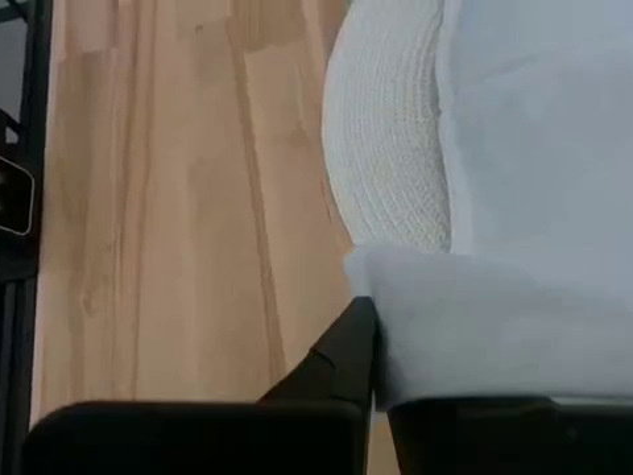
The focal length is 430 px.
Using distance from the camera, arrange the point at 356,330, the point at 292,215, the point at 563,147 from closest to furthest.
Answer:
the point at 356,330 → the point at 563,147 → the point at 292,215

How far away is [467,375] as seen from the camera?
0.211 ft

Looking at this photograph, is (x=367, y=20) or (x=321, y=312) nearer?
(x=321, y=312)

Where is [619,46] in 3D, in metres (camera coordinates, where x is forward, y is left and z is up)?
(0.206, -0.150, 0.095)

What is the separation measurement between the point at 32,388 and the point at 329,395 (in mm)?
241

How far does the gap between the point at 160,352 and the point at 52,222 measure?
0.368 feet

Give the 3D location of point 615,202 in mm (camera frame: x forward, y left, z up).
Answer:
(186, -134, 16)

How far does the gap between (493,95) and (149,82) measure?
0.702 ft

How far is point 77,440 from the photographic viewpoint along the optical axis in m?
0.04

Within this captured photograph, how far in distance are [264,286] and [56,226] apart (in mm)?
139

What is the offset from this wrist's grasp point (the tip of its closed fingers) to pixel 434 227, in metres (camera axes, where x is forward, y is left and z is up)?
(0.109, -0.046, 0.024)

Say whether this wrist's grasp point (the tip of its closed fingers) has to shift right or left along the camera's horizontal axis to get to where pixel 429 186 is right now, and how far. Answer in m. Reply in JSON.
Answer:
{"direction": "right", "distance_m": 0.046}

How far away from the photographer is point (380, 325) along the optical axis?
88 mm

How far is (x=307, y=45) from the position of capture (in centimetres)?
27.1

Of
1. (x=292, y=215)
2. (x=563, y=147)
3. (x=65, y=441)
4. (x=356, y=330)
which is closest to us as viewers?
(x=65, y=441)

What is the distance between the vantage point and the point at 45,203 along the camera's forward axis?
27.0 cm

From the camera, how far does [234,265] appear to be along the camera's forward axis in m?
0.23

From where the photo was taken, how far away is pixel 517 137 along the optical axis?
205 mm

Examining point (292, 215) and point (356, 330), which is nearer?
point (356, 330)

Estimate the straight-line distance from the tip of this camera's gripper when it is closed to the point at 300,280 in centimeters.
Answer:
11.8

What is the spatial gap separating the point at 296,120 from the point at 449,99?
0.09 metres

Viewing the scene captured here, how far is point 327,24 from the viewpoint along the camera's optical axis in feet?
0.90

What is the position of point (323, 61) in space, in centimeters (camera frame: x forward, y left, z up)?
(26.5, -0.5, 10.9)

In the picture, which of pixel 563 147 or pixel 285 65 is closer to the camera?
pixel 563 147

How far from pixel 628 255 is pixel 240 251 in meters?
0.18

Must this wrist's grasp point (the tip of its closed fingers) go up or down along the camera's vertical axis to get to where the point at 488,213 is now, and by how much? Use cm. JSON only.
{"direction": "up", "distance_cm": 3.1}

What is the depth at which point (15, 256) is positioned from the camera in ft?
0.84
